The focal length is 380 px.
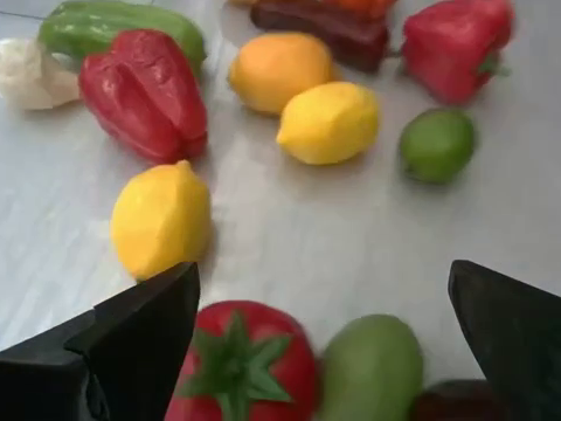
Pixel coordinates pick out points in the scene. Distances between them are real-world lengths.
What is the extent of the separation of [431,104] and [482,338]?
0.249 metres

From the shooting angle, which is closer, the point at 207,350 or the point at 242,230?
the point at 207,350

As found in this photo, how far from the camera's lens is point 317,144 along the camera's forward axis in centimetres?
23.2

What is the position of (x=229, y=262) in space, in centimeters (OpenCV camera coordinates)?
(-3.0, 3.1, 22.3)

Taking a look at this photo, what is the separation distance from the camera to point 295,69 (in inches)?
9.75

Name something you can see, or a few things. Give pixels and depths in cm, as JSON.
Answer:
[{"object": "tomato", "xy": [246, 363], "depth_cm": 14.3}]

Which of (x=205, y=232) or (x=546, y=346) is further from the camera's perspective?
(x=205, y=232)

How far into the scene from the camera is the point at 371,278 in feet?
0.725

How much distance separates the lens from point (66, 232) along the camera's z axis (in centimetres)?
22.9

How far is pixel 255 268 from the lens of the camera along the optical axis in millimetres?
222

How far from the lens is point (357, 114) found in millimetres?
228

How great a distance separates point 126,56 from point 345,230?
0.165 meters

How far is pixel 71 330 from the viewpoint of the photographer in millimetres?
67

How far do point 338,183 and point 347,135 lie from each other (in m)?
0.038

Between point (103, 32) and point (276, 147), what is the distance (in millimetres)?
146

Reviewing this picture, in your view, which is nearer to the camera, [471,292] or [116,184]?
[471,292]

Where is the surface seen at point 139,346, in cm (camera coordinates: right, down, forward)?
(-2.7, 2.7, 7.4)

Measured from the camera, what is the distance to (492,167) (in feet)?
0.881
